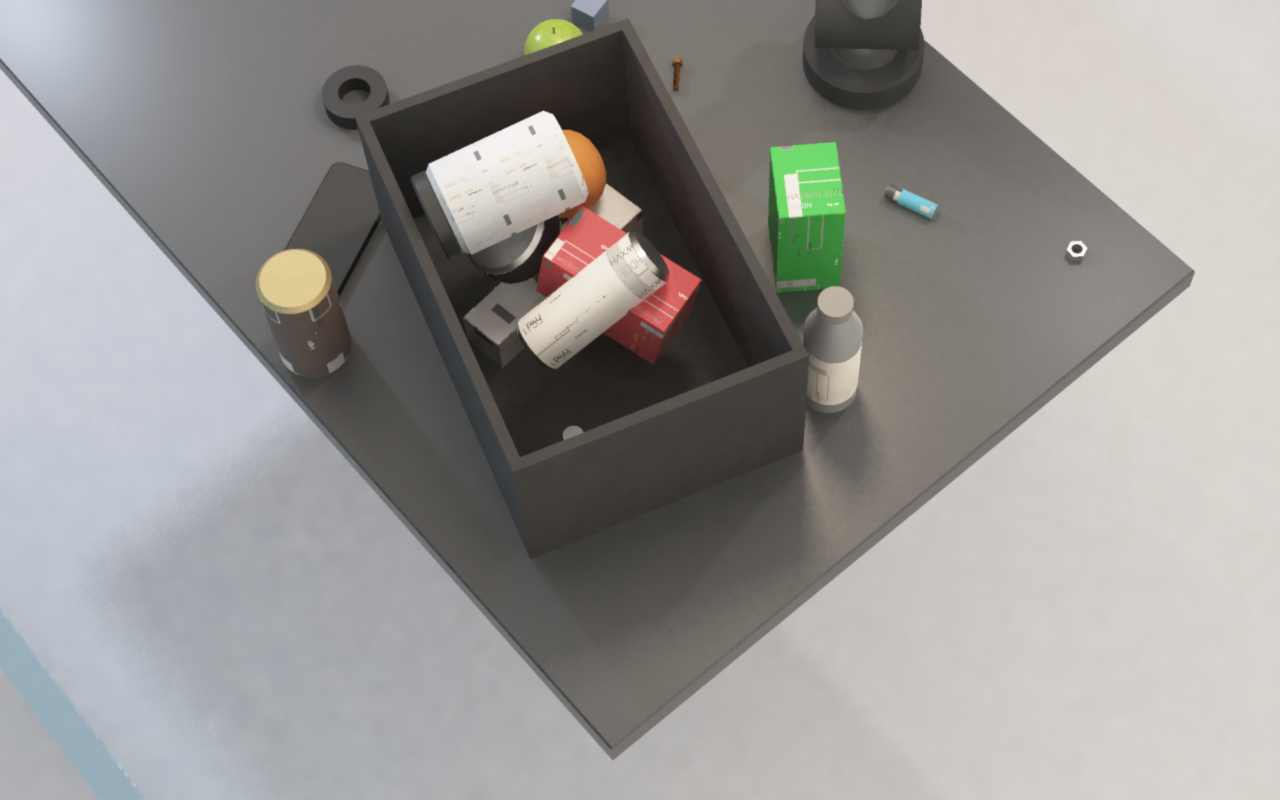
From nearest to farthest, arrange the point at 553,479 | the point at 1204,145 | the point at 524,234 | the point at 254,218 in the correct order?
the point at 553,479
the point at 524,234
the point at 254,218
the point at 1204,145

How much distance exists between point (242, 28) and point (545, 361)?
1.821ft

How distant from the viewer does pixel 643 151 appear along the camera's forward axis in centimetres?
203.3

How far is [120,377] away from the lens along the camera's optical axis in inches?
111.58

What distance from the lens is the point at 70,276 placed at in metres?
2.911

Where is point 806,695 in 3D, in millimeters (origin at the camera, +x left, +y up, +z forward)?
(-200, -354, 2590)

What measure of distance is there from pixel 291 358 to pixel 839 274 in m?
0.501

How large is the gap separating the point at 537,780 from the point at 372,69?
90.4 centimetres

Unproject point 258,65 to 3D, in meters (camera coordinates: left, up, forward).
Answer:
(0.377, 0.330, 2.132)

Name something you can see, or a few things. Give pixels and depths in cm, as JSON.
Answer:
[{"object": "can", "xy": [592, 300], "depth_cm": 182.5}, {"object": "box", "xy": [806, 216], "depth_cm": 187.6}]

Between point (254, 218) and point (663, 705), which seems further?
point (254, 218)

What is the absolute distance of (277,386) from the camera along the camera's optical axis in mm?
2819

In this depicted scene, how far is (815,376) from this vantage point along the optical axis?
1875 millimetres

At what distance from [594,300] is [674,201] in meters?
0.201

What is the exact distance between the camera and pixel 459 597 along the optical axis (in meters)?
2.667

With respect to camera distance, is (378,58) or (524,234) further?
(378,58)

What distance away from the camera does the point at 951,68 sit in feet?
6.886

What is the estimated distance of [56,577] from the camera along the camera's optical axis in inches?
106.32
